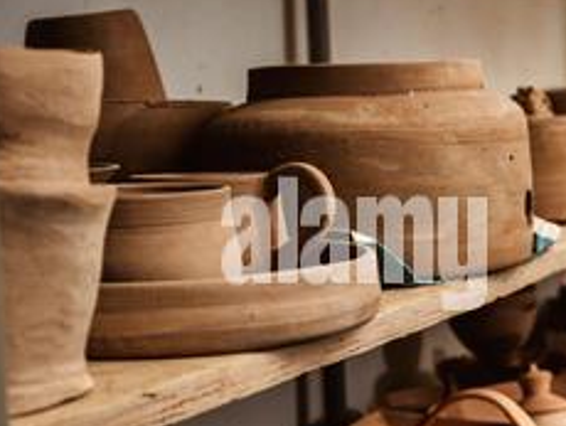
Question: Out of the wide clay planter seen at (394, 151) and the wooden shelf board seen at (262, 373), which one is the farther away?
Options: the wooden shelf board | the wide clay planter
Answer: the wide clay planter

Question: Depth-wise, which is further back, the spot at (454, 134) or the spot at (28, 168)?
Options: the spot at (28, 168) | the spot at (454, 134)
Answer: the spot at (454, 134)

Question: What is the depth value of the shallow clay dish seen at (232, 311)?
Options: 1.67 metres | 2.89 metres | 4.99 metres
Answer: 1.67 metres

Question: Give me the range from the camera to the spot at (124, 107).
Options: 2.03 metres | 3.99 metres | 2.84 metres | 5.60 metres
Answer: 2.03 metres

